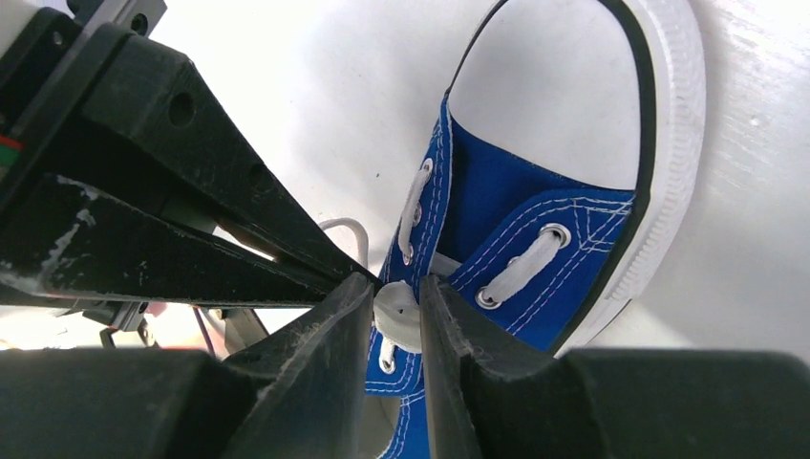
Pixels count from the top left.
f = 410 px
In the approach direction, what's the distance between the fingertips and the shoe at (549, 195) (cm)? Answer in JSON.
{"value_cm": 0.7}
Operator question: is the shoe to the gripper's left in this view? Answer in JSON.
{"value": false}
